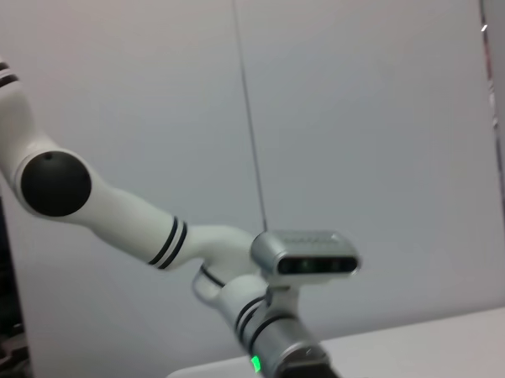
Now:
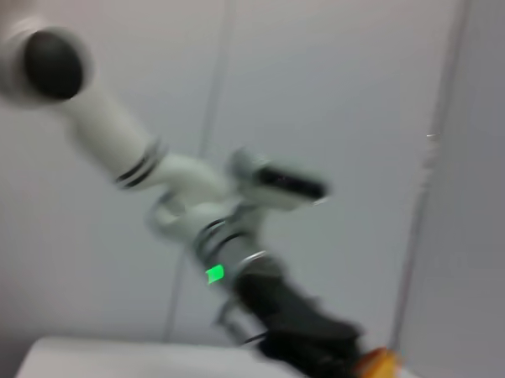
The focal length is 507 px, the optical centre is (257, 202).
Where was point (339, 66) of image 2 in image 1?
[361, 30]
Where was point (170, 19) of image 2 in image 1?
[183, 50]
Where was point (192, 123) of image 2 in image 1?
[236, 139]
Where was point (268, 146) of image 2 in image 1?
[315, 135]
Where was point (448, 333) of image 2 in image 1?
out of view
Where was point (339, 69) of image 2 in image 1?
[362, 32]
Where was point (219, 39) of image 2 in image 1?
[234, 50]
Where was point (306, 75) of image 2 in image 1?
[330, 51]
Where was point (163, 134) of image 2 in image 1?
[212, 159]
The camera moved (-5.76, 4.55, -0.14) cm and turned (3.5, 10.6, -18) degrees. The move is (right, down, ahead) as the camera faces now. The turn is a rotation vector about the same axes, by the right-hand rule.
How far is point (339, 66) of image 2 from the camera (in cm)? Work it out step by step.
Match in image 1: (361, 30)
Lens distortion: small
Corrected for the turn = (361, 30) rotated by (-3.5, -10.6, 18) degrees = (307, 92)
Disparity in x = 307 - 339 = -32 px
Pixels from centre = 307 - 257 = 50 px
Depth = (focal length * move right - pixels from centre * move ahead) / disparity = (507 * (-5.76) - 50 * (-0.14)) / (-32) = (-2920.32 - (-7)) / (-32) = -2913.32 / (-32) = 91.0 cm
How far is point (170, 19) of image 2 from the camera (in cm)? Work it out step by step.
Match in image 1: (183, 50)
Lens distortion: small
Corrected for the turn = (183, 50) rotated by (-3.5, -10.6, 18) degrees = (135, 48)
Disparity in x = 135 - 170 = -35 px
Pixels from centre = 135 - 257 = -122 px
Depth = (focal length * move right - pixels from centre * move ahead) / disparity = (507 * (-5.76) - (-122) * (-0.14)) / (-35) = (-2920.32 - 17.08) / (-35) = -2937.4 / (-35) = 83.9 cm
